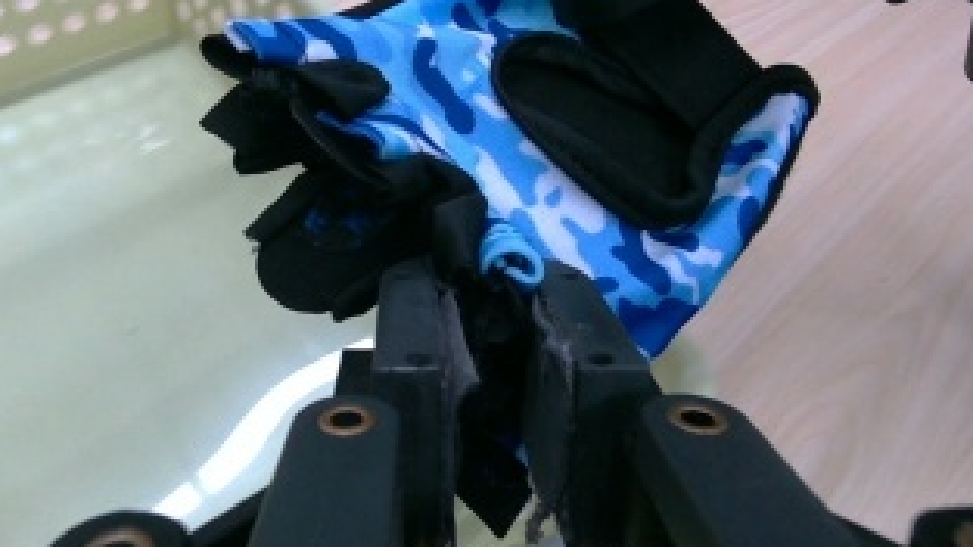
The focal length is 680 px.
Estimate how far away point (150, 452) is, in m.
0.220
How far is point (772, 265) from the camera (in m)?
0.316
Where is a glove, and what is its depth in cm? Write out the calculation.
Location: (620, 132)
Opposite edges: (320, 17), (762, 217)
Apparent span = √((762 - 320)² + (217 - 17)²) = 485 px
Actual span ≈ 8.9 cm
Depth = focal length × actual span / apparent span = 680 × 8.9 / 485 = 12.5 cm
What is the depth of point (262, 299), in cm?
25.7
